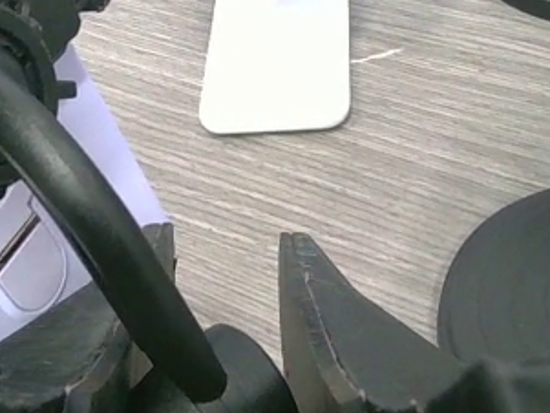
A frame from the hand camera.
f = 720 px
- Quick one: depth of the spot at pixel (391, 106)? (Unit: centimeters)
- 30.9 centimeters.
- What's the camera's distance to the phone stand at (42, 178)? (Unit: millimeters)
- 76 millimeters.
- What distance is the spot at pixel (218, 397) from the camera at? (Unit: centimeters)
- 9.3 centimeters.
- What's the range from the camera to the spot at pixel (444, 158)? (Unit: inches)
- 11.5 inches.
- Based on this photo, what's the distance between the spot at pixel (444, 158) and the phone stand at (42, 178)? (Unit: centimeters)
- 23.5 centimeters.
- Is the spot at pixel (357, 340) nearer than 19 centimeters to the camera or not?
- Yes.
